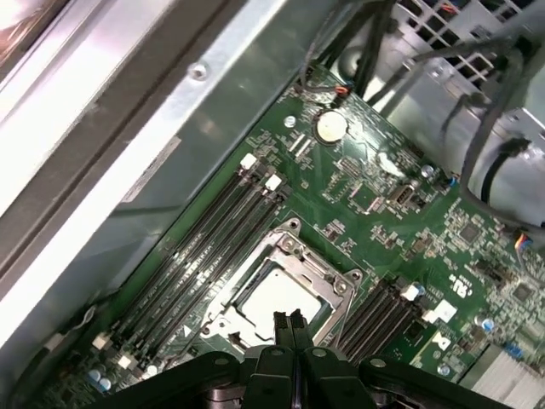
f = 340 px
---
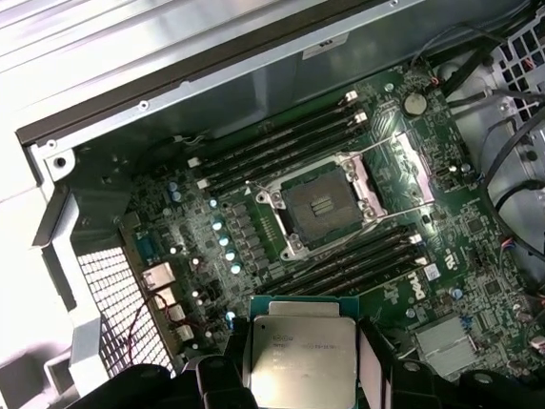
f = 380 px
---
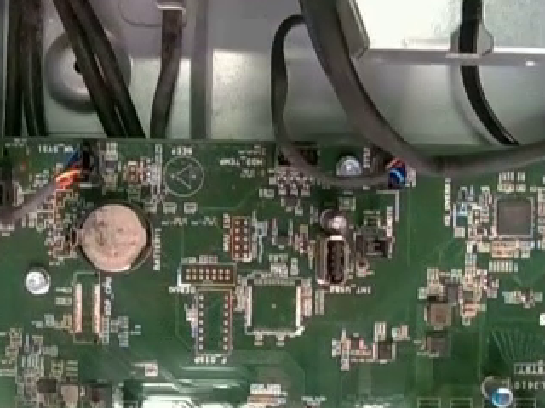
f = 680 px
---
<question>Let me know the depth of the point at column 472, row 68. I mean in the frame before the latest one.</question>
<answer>34.5 cm</answer>
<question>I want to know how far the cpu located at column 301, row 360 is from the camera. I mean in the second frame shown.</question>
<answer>15.0 cm</answer>
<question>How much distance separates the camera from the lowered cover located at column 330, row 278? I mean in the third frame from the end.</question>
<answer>22.9 cm</answer>
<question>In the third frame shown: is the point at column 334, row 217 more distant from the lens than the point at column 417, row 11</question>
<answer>yes</answer>
